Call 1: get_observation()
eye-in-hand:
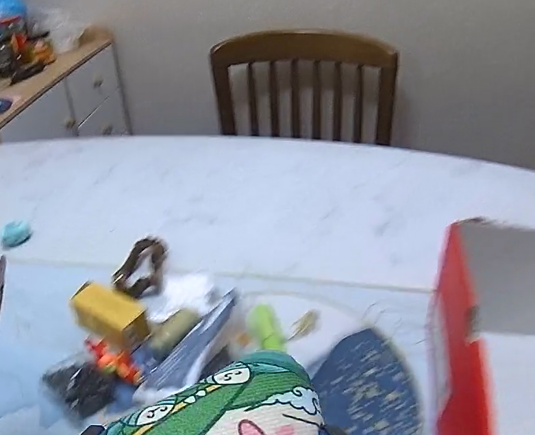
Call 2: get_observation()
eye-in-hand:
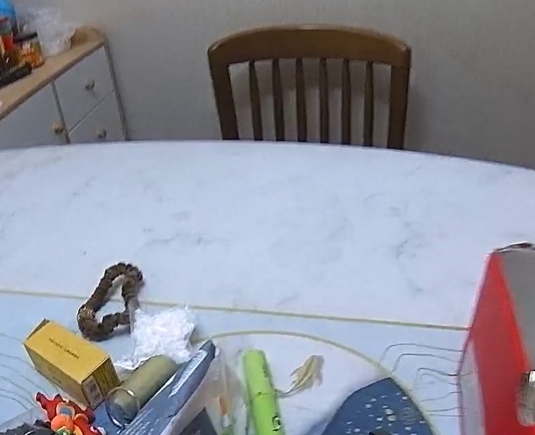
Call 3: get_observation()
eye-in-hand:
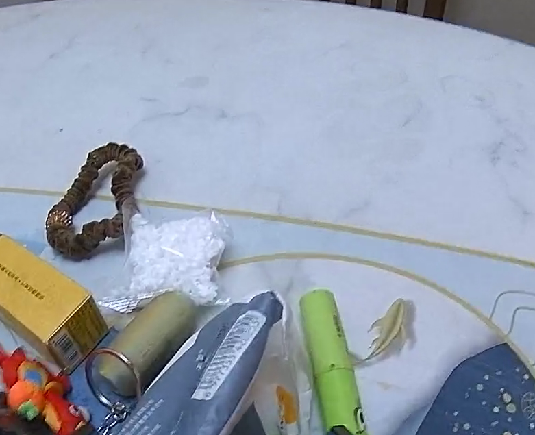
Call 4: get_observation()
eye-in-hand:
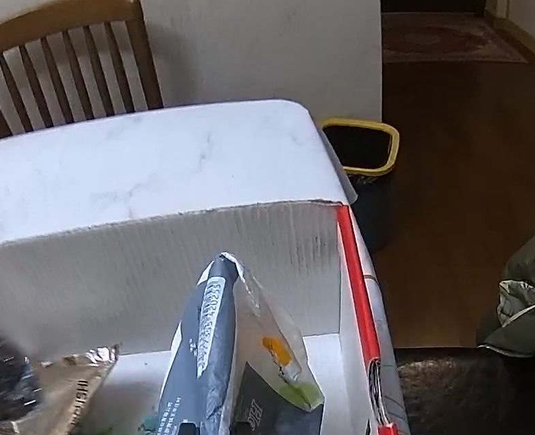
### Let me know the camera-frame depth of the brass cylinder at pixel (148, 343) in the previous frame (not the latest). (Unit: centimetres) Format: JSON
{"estimate_cm": 20.4}

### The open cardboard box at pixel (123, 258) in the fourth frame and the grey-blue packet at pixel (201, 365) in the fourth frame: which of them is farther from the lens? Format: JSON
{"estimate": "open cardboard box"}

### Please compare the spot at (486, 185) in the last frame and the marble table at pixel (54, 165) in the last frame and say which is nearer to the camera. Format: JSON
{"estimate": "marble table at pixel (54, 165) in the last frame"}

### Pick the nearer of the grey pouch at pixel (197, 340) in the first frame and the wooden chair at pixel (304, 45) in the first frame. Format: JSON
{"estimate": "grey pouch"}

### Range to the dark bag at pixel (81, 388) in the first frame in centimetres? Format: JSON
{"estimate_cm": 35.1}

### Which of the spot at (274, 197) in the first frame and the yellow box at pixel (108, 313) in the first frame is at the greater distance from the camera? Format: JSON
{"estimate": "spot at (274, 197) in the first frame"}

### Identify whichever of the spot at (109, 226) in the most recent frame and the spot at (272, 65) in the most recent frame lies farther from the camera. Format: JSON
{"estimate": "spot at (272, 65) in the most recent frame"}

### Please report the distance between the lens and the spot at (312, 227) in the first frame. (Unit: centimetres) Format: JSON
{"estimate_cm": 55.5}

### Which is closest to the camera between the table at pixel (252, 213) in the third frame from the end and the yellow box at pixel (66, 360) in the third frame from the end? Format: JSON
{"estimate": "yellow box"}

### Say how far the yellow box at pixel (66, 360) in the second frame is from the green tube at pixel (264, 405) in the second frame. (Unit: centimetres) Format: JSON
{"estimate_cm": 14.0}

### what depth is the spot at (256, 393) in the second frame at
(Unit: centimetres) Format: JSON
{"estimate_cm": 31.5}

